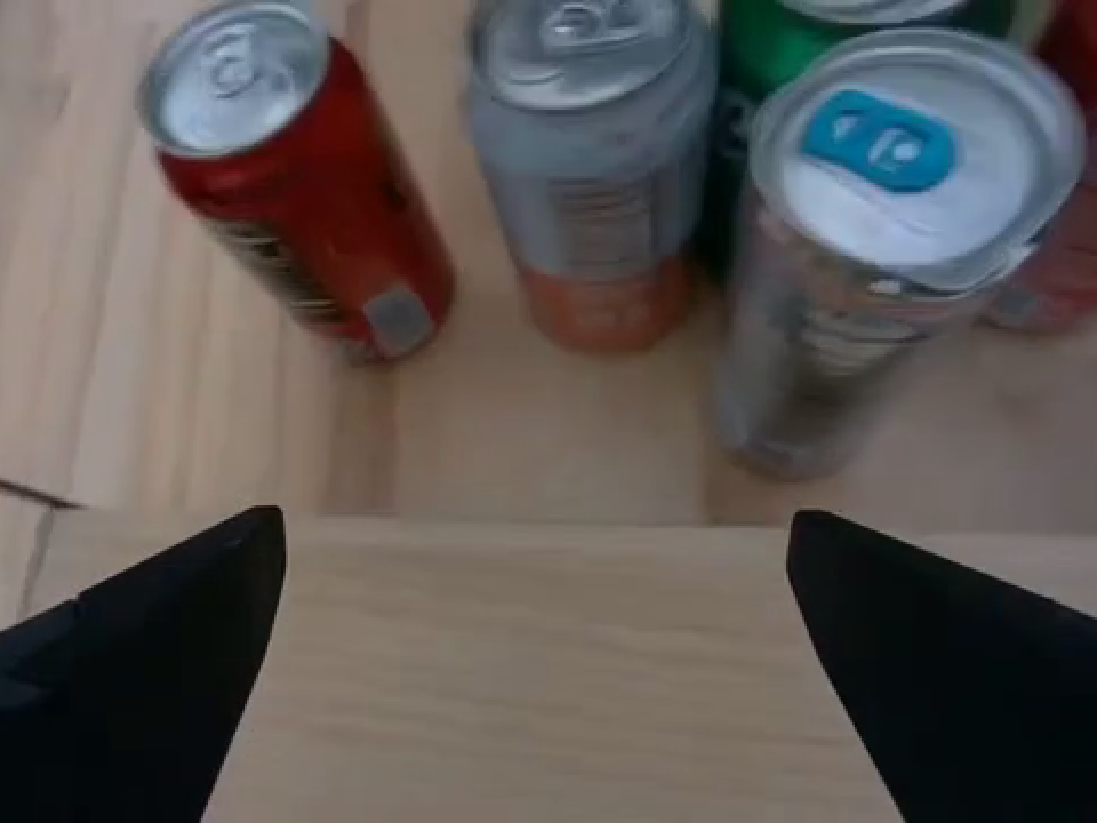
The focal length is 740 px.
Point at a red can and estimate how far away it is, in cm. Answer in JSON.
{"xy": [298, 170], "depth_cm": 19.3}
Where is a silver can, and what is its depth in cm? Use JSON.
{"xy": [599, 158], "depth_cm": 17.5}
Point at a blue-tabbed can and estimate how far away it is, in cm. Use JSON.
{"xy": [885, 218], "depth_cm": 13.1}
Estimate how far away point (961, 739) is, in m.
0.075
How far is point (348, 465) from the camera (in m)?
0.283
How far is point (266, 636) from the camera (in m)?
0.099
